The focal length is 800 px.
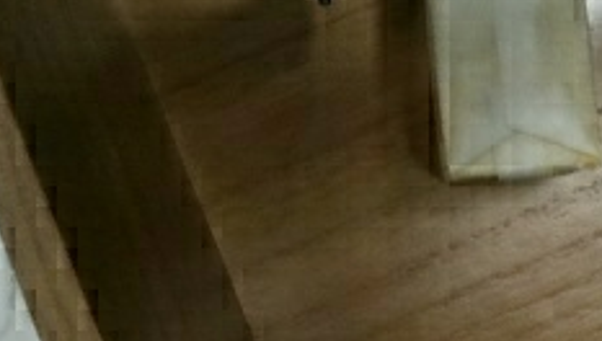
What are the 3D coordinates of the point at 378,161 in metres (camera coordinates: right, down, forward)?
(0.019, -0.002, 0.196)

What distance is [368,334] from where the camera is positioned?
0.195 meters

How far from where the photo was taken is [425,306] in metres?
0.193

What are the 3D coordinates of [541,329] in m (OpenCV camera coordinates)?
(0.058, 0.038, 0.189)

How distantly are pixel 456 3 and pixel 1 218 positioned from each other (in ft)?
0.312

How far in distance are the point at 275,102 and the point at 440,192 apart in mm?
47

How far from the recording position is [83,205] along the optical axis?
13.2cm

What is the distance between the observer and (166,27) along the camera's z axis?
204 millimetres

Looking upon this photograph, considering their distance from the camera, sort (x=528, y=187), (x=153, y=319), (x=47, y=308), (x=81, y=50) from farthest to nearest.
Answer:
(x=528, y=187)
(x=81, y=50)
(x=153, y=319)
(x=47, y=308)

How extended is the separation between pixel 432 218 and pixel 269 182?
4.1cm

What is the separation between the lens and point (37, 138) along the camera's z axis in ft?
0.413

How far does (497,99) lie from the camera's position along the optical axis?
0.524ft

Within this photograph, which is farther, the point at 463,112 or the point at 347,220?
the point at 347,220

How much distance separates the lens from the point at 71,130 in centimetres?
14.1

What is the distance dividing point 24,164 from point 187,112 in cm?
8.5

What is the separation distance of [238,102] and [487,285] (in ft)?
0.250

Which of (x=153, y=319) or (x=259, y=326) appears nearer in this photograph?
(x=153, y=319)

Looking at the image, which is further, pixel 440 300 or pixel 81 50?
pixel 440 300

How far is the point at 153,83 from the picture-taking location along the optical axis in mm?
204

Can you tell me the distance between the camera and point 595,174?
0.616 feet

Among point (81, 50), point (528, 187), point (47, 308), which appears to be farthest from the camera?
point (528, 187)

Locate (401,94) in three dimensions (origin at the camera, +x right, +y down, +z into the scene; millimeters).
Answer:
(25, -19, 195)

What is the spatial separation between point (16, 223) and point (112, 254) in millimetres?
20
